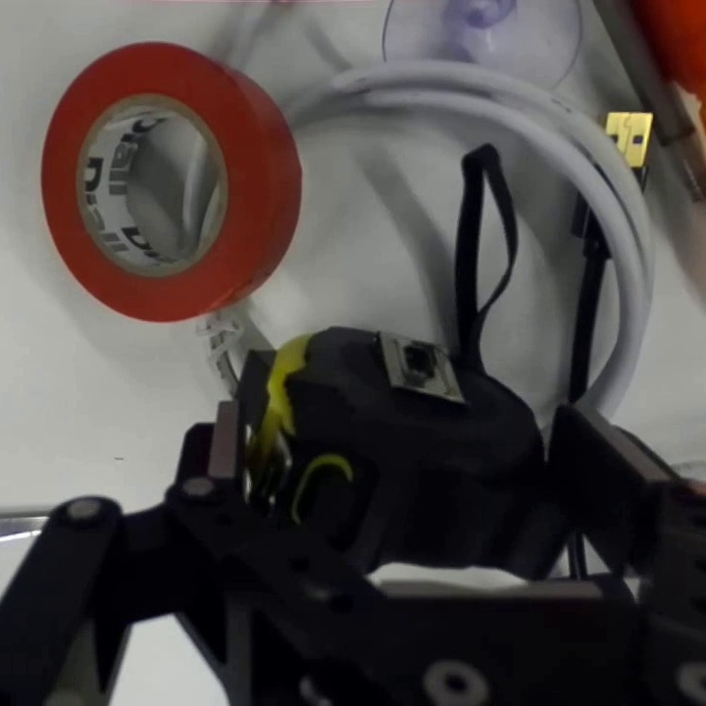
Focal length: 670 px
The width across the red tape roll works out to 0.067 metres.
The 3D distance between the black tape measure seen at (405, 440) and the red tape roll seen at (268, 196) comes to 0.063 metres.
